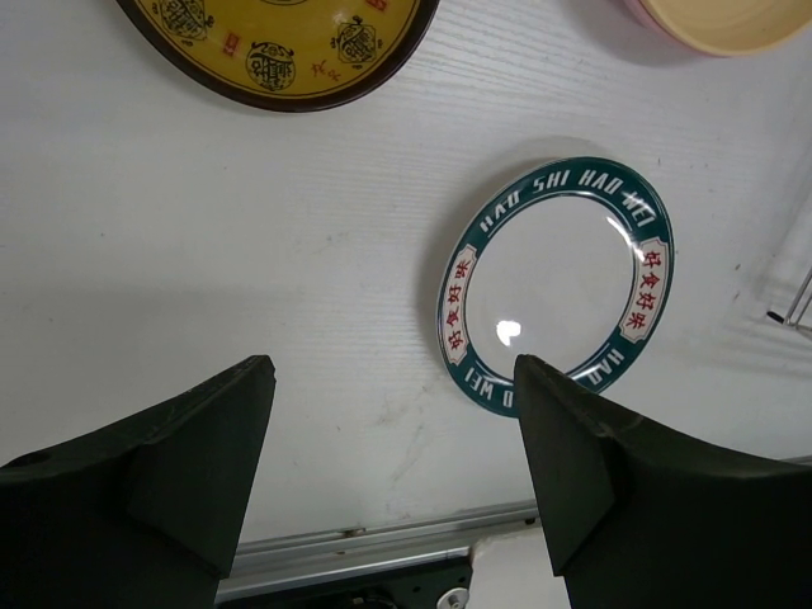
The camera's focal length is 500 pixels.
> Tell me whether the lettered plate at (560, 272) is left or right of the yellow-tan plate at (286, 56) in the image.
right
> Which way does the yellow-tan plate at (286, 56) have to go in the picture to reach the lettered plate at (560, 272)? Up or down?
down
